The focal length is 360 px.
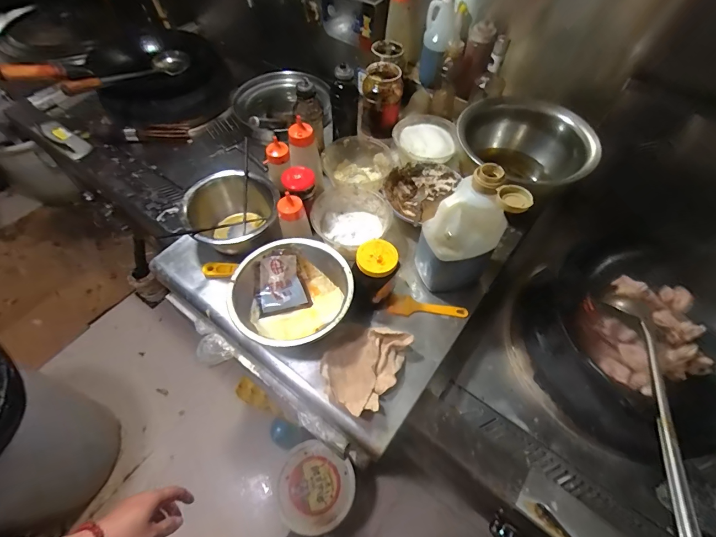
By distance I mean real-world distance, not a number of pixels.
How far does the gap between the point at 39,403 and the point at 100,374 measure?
219mm

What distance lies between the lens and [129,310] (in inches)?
64.97

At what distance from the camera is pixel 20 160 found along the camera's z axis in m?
1.741

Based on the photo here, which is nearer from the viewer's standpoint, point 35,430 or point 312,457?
point 312,457

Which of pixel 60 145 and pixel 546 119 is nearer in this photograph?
pixel 546 119

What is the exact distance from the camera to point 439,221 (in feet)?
1.950

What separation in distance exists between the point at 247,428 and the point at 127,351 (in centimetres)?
65.7

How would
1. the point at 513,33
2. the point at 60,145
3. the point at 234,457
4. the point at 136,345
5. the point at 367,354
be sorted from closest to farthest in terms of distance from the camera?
the point at 367,354 < the point at 513,33 < the point at 60,145 < the point at 234,457 < the point at 136,345

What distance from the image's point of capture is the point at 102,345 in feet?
5.122

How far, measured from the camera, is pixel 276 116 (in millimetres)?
1093

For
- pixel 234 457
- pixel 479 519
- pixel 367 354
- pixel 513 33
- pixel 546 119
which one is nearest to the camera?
pixel 367 354

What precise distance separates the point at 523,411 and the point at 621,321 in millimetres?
266

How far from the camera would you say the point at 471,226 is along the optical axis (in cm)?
58.5

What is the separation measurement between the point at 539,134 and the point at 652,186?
43.9 cm

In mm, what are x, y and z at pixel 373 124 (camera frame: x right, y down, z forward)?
(42, -390, 971)

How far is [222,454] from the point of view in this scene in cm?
135.6

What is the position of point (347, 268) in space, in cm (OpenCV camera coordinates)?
(-2.0, 0.1, 65.9)

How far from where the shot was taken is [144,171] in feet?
3.459

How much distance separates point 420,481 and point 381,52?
54.29 inches

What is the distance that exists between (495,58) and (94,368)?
1.811 metres

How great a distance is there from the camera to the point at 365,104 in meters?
0.934

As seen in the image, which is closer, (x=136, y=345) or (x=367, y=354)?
(x=367, y=354)

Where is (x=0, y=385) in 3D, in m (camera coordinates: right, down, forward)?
(-0.848, 0.278, 0.854)
